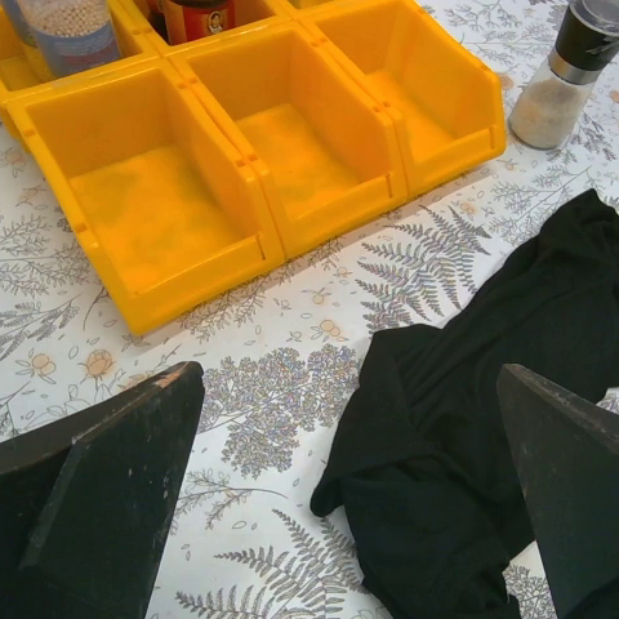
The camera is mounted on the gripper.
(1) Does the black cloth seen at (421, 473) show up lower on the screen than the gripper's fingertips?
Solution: yes
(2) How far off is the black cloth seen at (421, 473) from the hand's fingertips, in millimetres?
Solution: 177
